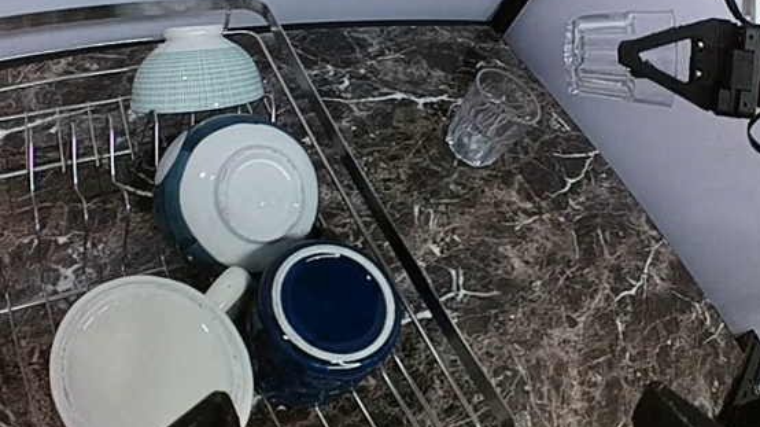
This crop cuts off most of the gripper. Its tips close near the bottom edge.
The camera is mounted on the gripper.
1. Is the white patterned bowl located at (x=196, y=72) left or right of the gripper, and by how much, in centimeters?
About 16.5 centimeters to the left.
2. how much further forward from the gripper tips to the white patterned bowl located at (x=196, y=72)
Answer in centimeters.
Still 23.6 centimeters.
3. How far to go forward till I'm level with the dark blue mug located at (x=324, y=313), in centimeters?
12.6 centimeters along the approach axis.
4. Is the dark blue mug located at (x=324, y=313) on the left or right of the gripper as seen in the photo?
Confirmed: left.
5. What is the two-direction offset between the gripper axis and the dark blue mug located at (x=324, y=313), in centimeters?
Move the gripper 5.8 centimeters to the left and 8.1 centimeters down.
